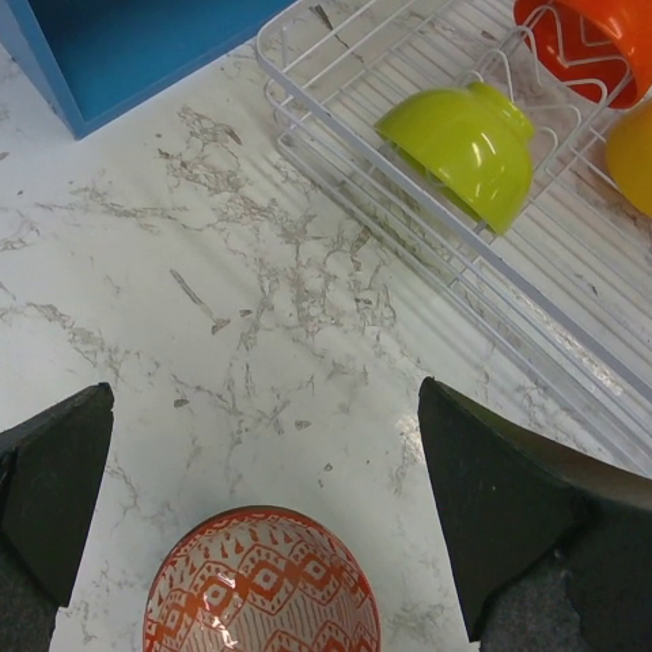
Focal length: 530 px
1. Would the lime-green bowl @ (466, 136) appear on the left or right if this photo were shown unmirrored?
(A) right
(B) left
A
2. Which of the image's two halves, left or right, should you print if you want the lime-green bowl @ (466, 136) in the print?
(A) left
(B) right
B
